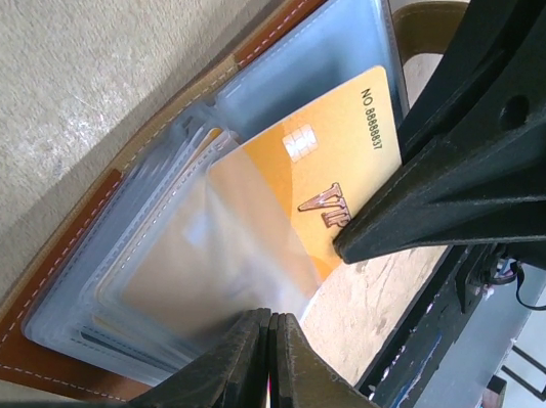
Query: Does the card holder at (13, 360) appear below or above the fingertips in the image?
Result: The card holder at (13, 360) appears below the fingertips in the image.
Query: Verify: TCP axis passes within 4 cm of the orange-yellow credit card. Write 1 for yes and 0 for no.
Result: 0
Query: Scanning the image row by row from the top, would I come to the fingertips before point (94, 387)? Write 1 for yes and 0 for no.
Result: 1.
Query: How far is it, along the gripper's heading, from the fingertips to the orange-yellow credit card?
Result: Estimated 2.6 cm.
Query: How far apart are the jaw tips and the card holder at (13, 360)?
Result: I'd put it at 7.3 cm.
